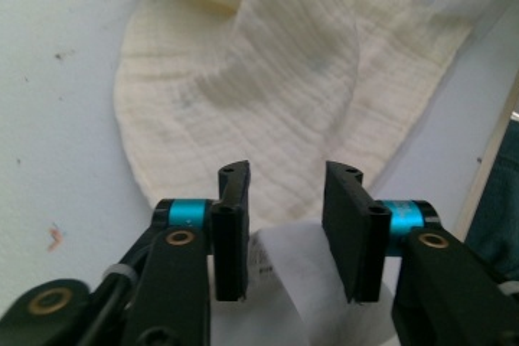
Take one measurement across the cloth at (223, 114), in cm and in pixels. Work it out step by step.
Actual size ≈ 18.8 cm
Edge pixels: (117, 114), (420, 114)
Apparent size = 420 − 117 = 303 px
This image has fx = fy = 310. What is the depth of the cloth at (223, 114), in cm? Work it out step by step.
Depth = focal length × actual size ÷ apparent size = 310 × 18.8 ÷ 303 = 19.2 cm
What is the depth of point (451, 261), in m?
0.063
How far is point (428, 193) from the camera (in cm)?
16.6
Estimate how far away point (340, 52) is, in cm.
18.9
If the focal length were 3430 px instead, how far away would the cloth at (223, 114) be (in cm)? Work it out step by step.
Depth = focal length × actual size ÷ apparent size = 3430 × 18.8 ÷ 303 = 212.8 cm
